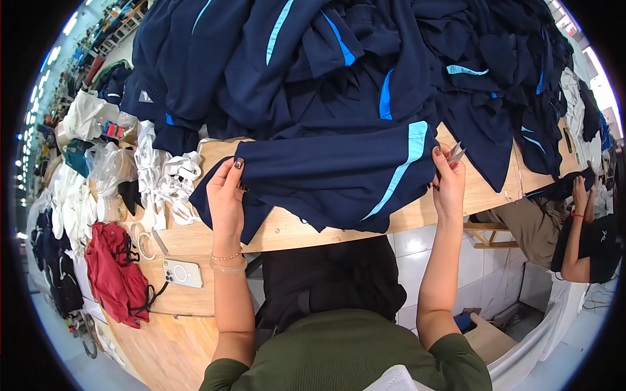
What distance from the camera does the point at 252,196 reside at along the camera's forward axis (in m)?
0.405

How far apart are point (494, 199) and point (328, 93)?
1.758ft

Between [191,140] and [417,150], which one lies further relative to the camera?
[191,140]

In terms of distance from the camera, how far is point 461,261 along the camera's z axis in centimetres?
116.4

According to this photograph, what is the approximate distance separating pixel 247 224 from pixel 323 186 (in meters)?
0.206

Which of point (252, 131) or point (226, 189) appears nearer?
point (226, 189)

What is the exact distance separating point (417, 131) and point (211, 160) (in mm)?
467

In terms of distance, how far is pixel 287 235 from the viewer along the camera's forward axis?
1.407 feet

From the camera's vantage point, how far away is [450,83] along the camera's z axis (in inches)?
15.14

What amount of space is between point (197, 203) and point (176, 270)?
247mm

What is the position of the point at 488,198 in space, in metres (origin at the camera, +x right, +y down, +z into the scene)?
(0.467, 0.008, 0.422)

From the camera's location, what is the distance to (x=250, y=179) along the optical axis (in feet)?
1.002

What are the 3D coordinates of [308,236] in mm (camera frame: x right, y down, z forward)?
(-31, 90, 428)

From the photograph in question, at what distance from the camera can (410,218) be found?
430mm

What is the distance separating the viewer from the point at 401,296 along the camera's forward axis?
438 millimetres

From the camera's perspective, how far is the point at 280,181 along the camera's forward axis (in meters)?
0.315

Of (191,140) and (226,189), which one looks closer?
(226,189)

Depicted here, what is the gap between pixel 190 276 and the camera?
1.489 feet

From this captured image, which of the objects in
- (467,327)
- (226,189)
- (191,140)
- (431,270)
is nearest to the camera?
(226,189)

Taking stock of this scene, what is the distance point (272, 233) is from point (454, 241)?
1.219 ft

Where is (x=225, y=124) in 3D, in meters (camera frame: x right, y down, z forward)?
(-0.215, -0.156, 0.387)

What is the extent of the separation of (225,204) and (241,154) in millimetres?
81

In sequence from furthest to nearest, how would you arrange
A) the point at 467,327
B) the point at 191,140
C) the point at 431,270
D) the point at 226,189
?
the point at 467,327 → the point at 191,140 → the point at 431,270 → the point at 226,189
